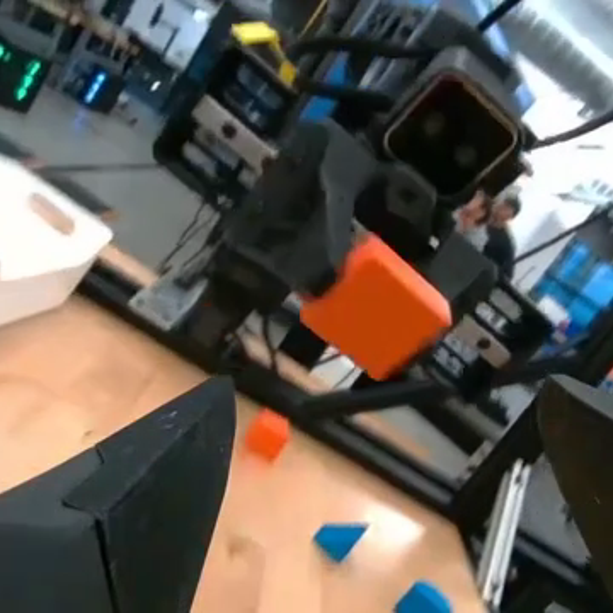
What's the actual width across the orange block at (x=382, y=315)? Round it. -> 3 centimeters
